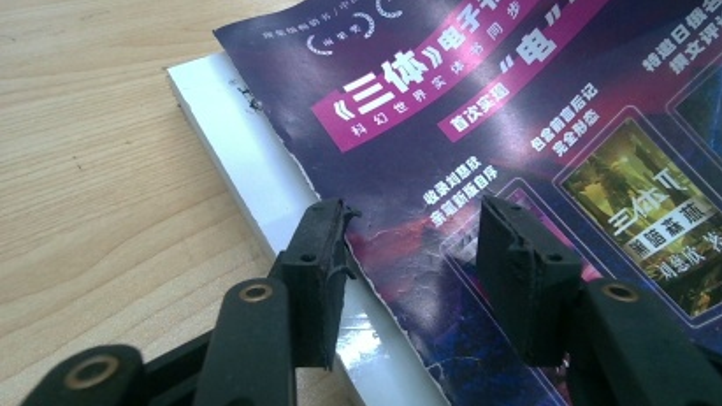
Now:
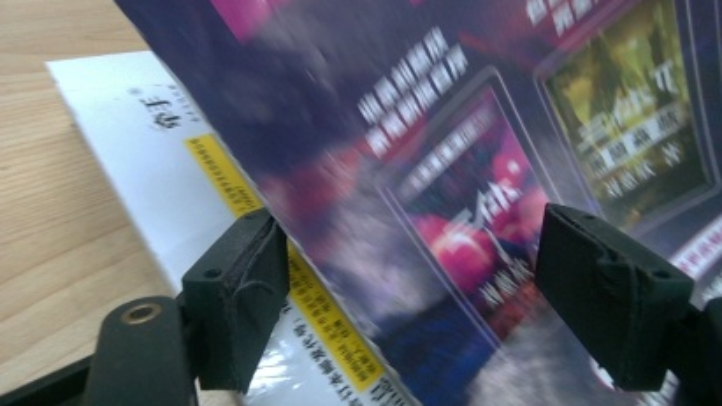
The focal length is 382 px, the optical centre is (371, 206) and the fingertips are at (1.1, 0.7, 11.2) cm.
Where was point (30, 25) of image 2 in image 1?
[142, 21]
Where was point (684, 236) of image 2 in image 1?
out of view
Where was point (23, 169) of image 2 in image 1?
[142, 143]
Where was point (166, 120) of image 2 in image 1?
[257, 104]
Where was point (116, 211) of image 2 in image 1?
[216, 179]
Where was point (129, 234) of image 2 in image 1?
[226, 199]
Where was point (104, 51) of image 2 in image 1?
[201, 43]
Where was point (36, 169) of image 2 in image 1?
[151, 143]
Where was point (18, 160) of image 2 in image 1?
[138, 136]
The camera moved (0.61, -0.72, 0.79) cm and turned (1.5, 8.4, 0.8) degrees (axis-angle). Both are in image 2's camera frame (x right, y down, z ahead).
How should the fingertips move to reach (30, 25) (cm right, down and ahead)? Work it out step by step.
Same point in image 1: (142, 21)
Lens distortion: small
With the camera's turn undone = (142, 21) rotated by (-1.5, -8.4, -0.8) degrees = (59, 18)
Disparity in x = 59 - 30 = 29 px
Pixels from centre = 59 - 371 = -312 px
Depth = (focal length * move right - pixels from centre * move ahead) / disparity = (382 * 0.61 - (-312) * 0.79) / 29 = (233.02 - (-246.48)) / 29 = 479.5 / 29 = 16.5 cm
Right of the camera = (x - centre x) * depth / focal length = (30 - 371) * 16.5 / 382 = -14.7 cm
Down from the camera = (y - centre y) * depth / focal length = (25 - 206) * 16.5 / 382 = -7.8 cm
Offset = (right, down, depth) - fingertips = (-14.7, -7.8, 16.5) - (1.1, 0.7, 11.2) = (-15.8, -8.5, 5.3) cm
Between the fingers? no
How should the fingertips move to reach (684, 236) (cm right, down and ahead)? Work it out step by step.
Same point in image 1: out of view, so can't triangulate
Depth: about 12.9 cm
Right of the camera = (x - centre x) * depth / focal length = (684 - 371) * 12.9 / 382 = 10.6 cm
Down from the camera = (y - centre y) * depth / focal length = (236 - 206) * 12.9 / 382 = 1.0 cm
Offset = (right, down, depth) - fingertips = (10.6, 1.0, 12.9) - (1.1, 0.7, 11.2) = (9.5, 0.3, 1.7) cm
Between the fingers? no
